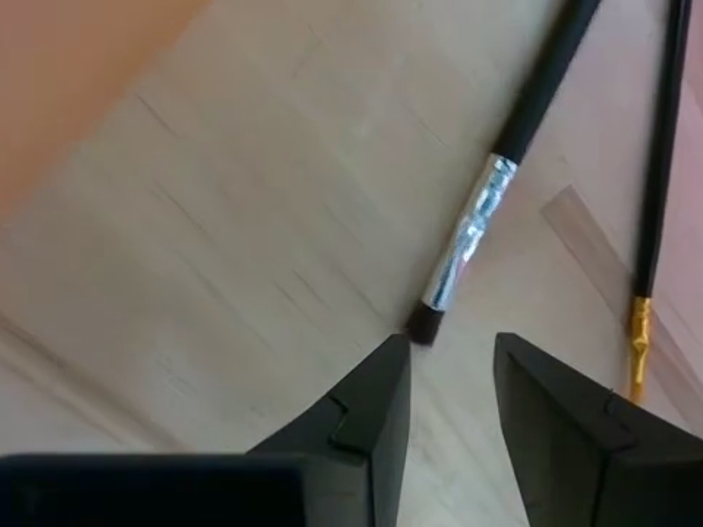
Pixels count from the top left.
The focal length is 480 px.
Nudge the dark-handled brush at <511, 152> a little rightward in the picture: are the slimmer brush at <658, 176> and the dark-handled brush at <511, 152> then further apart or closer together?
closer together
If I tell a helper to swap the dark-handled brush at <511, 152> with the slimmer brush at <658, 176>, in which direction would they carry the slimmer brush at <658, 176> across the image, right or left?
left
